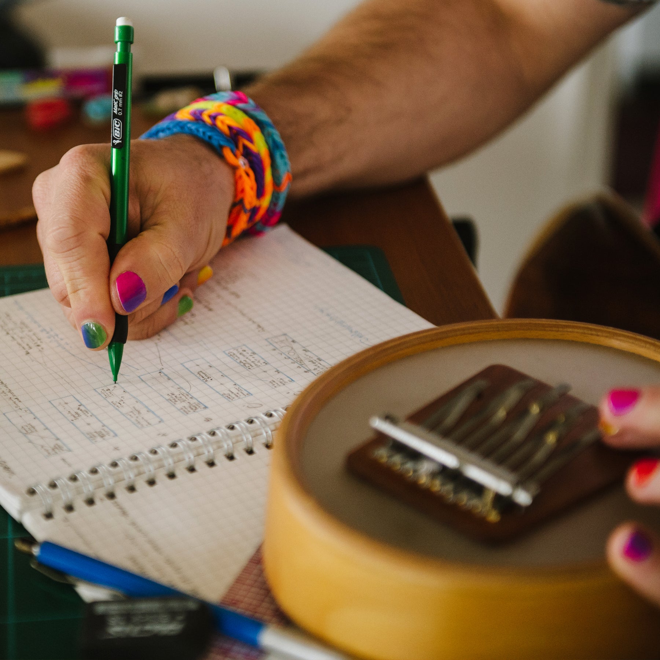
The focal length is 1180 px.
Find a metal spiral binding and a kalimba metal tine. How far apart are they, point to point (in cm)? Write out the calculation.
Metal spiral binding: pixel (155, 463), depth ≈ 42.3 cm
Kalimba metal tine: pixel (543, 443), depth ≈ 36.7 cm
Gap in the image plane ≈ 13.0 cm
Depth gap = 42.3 − 36.7 = 5.6 cm
Total distance = √(gap in the image plane² + depth gap²) = √(13.0² + 5.6²) = 14.2 cm
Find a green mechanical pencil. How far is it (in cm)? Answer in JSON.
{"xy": [121, 171], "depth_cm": 48.3}
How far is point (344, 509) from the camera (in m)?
0.35
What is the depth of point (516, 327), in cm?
42.2
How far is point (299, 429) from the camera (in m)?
0.38
